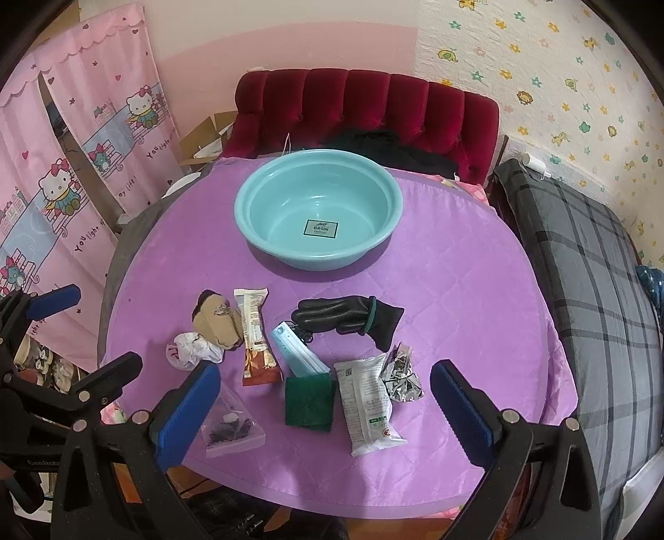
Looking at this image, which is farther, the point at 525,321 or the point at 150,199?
the point at 150,199

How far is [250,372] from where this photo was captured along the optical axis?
320 mm

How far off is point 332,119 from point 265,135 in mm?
324

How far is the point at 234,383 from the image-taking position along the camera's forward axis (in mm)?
333

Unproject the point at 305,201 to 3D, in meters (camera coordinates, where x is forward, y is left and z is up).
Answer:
(0.492, 0.045, 0.174)

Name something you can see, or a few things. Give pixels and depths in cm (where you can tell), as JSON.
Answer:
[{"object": "tan sock", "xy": [216, 322], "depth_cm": 33.1}, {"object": "green cloth", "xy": [309, 401], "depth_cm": 30.7}, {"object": "blue face mask", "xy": [297, 351], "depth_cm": 31.8}, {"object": "plaid bed", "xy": [589, 270]}, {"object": "black glove", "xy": [346, 317], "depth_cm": 34.0}, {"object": "round purple table", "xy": [456, 290], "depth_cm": 39.1}]

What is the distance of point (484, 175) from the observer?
3.184 ft

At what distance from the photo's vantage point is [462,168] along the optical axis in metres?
0.959

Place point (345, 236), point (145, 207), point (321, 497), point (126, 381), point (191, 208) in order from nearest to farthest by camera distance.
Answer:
point (126, 381)
point (321, 497)
point (345, 236)
point (191, 208)
point (145, 207)

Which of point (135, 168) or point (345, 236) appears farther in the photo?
point (135, 168)

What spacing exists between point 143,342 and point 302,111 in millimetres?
1090

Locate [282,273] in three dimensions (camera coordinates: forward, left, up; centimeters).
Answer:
(42.3, 7.5, 2.3)

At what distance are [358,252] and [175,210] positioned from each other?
45.3 centimetres

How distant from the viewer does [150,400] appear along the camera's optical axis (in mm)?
311

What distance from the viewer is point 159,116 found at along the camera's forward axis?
972mm

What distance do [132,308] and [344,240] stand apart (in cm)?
43.1

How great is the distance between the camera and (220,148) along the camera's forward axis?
3.546ft

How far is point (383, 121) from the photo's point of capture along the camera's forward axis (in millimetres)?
929
